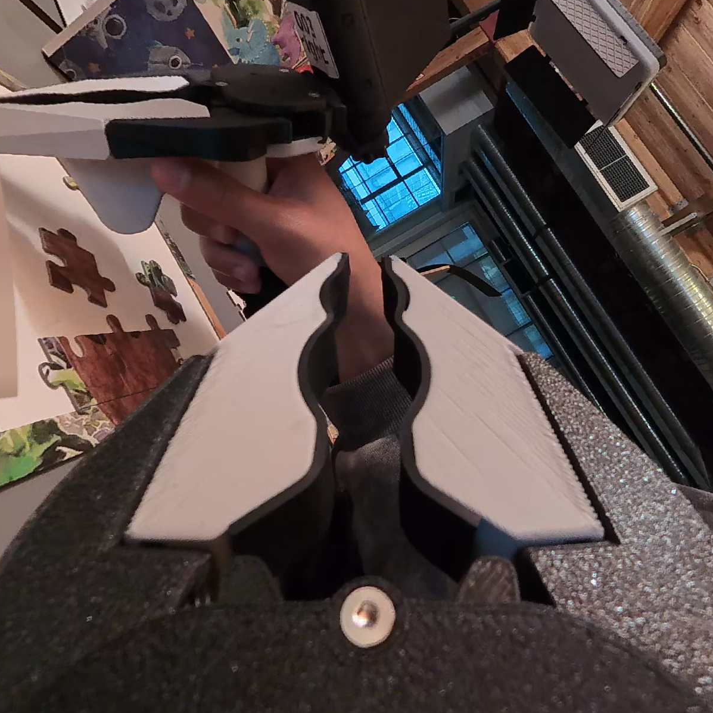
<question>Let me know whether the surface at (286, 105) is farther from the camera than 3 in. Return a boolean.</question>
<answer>True</answer>
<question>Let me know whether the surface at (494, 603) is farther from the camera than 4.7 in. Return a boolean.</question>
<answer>False</answer>
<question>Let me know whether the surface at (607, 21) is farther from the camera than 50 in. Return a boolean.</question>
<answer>False</answer>
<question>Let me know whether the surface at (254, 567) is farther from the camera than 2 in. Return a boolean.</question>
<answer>True</answer>
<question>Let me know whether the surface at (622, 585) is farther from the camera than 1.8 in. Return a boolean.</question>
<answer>True</answer>
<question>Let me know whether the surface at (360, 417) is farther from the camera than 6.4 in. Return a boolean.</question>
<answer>True</answer>
